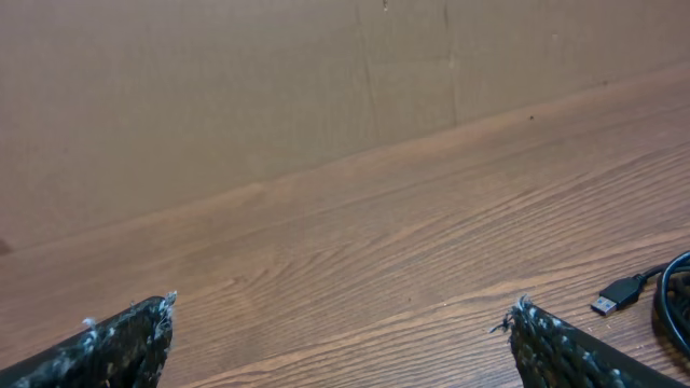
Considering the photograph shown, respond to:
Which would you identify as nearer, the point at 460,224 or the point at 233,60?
the point at 460,224

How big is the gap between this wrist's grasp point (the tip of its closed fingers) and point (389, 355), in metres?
0.204

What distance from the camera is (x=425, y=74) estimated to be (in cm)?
60.2

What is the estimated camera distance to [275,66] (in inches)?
21.71

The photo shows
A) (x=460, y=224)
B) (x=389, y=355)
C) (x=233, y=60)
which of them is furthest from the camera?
(x=233, y=60)

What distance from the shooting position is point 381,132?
2.069ft

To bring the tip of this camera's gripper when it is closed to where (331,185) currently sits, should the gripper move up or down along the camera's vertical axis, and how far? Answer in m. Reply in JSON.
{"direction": "up", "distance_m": 0.048}

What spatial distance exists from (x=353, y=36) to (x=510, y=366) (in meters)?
0.496

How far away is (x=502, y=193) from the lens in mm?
429

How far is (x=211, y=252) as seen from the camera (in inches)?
17.98

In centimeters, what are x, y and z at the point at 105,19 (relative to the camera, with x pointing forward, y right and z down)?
(48.4, -33.7, -24.5)

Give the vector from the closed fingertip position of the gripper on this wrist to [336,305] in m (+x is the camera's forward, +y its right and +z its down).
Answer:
(0.235, -0.008, 0.071)

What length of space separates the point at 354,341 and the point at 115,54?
518 millimetres

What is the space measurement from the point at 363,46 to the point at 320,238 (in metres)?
0.327

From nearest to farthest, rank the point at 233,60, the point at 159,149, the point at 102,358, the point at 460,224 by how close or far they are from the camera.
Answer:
1. the point at 102,358
2. the point at 460,224
3. the point at 233,60
4. the point at 159,149

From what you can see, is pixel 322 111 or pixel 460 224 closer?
pixel 460 224

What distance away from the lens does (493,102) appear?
64.8 cm

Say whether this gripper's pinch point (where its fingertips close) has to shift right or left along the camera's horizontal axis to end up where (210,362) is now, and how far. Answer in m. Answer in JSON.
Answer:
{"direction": "left", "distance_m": 0.118}

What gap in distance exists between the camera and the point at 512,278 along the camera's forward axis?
0.312 m

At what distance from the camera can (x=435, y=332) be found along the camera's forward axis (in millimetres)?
282

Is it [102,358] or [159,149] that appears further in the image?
[159,149]

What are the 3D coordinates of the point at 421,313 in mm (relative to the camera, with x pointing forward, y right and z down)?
(302, 65, 102)

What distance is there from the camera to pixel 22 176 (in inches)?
21.69

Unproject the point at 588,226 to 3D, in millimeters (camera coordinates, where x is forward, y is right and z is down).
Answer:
(347, 242, 32)

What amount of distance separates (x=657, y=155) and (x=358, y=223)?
375 mm

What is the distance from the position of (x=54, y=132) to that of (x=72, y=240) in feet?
0.596

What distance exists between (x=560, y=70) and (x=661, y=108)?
0.173m
